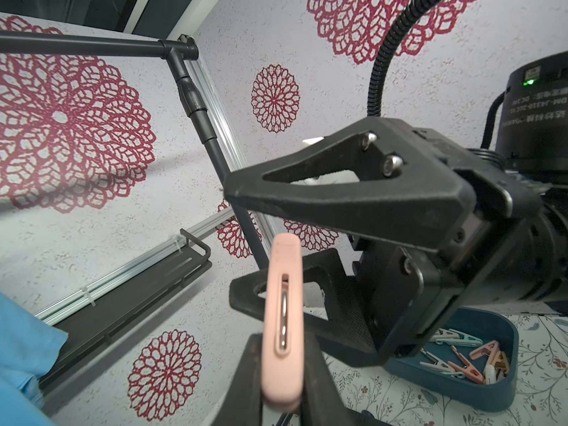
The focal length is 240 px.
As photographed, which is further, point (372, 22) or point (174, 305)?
point (174, 305)

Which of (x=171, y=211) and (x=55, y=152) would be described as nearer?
(x=55, y=152)

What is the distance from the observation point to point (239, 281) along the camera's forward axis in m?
0.125

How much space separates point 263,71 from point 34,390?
73.1cm

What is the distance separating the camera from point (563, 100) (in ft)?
0.352

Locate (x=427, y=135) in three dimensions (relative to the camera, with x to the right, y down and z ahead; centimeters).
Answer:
(6.6, -3.3, 10.8)

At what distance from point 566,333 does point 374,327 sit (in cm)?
58.4

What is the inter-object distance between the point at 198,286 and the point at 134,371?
20.2cm

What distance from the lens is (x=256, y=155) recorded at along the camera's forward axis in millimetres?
795

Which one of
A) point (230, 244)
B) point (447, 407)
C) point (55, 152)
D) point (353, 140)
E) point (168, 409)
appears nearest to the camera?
point (353, 140)

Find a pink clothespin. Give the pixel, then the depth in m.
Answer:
[282,313], 0.077 m

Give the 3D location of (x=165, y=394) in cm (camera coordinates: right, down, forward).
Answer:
(-26.1, 37.9, 53.6)

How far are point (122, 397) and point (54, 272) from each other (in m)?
0.266

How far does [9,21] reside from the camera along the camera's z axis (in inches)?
17.42

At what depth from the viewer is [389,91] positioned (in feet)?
1.738

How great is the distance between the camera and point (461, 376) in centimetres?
43.3

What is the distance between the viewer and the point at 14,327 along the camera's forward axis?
0.983 feet

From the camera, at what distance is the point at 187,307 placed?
1.979ft
